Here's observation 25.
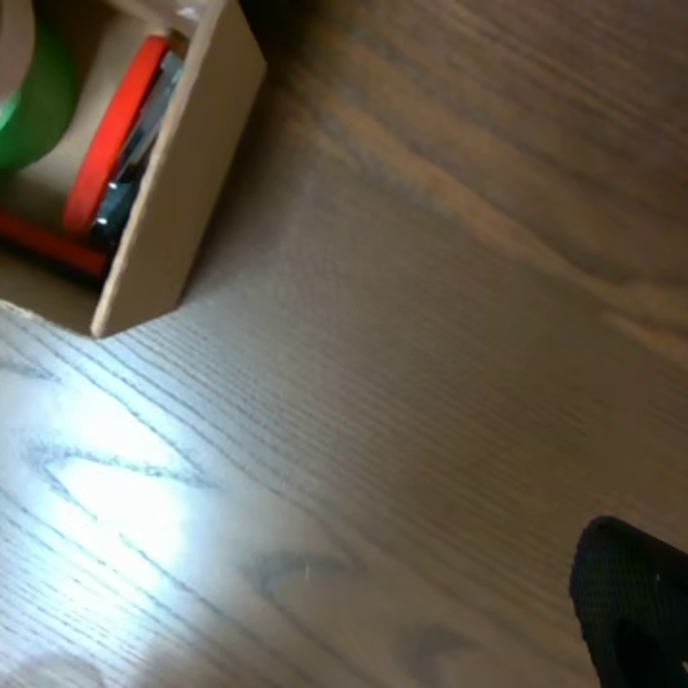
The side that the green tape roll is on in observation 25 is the left.
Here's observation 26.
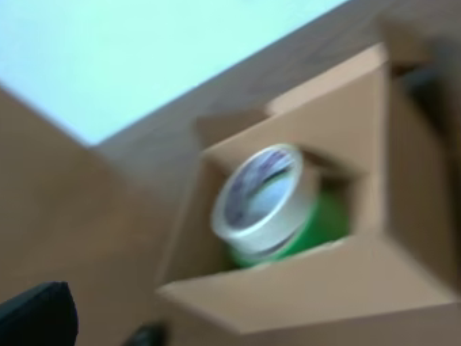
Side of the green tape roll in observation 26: right.
